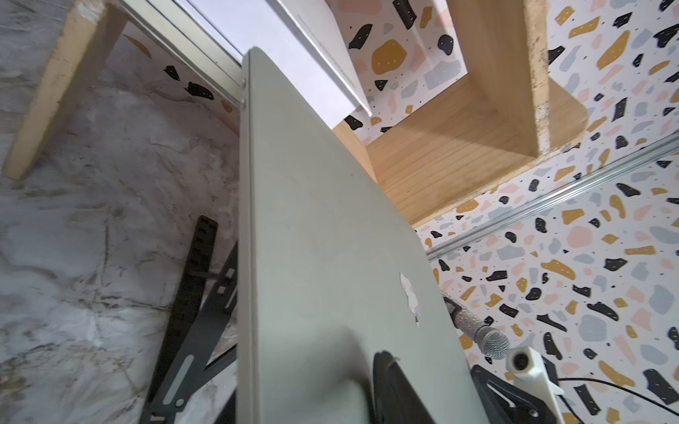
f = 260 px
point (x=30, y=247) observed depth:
22cm
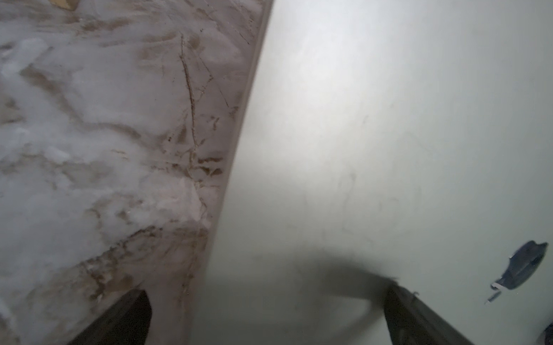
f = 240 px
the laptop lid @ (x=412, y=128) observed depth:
8cm
